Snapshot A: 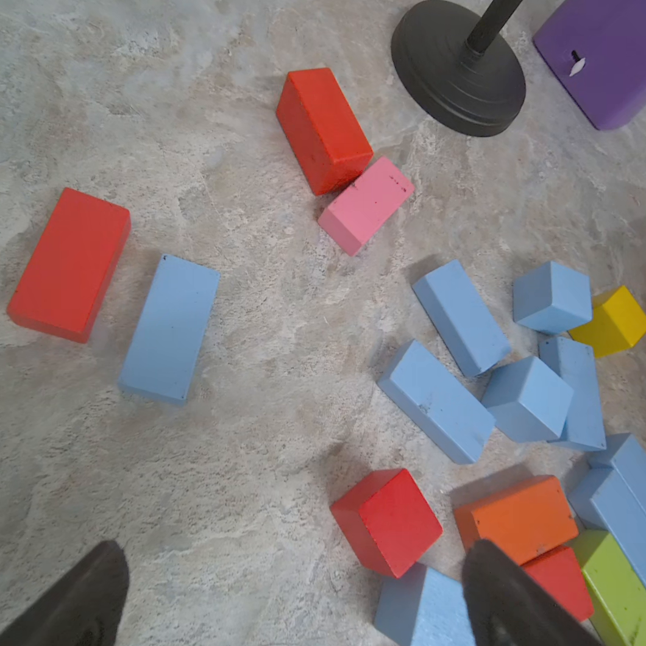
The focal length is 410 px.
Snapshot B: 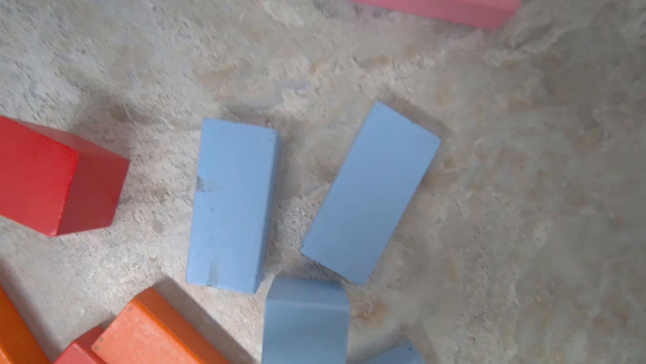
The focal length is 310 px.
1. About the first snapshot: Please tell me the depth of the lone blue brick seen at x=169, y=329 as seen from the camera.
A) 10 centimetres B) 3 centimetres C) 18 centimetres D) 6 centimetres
C
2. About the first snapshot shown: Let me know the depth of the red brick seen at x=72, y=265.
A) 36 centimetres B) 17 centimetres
B
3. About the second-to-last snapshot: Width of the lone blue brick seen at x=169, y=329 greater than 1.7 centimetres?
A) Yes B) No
A
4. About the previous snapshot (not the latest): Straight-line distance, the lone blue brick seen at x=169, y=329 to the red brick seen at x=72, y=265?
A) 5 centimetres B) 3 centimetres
A
